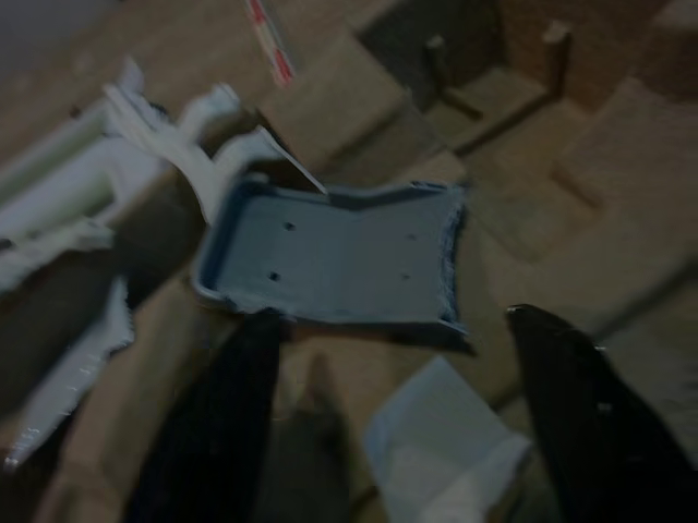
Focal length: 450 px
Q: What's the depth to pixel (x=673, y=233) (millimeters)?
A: About 110 millimeters
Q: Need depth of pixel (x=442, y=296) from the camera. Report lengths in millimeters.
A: About 115 millimeters
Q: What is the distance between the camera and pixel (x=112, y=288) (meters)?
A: About 0.168 meters
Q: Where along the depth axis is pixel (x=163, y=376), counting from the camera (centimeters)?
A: About 13.1 centimeters
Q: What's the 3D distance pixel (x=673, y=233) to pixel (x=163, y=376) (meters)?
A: About 0.145 meters
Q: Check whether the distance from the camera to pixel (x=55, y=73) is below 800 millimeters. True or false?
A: True
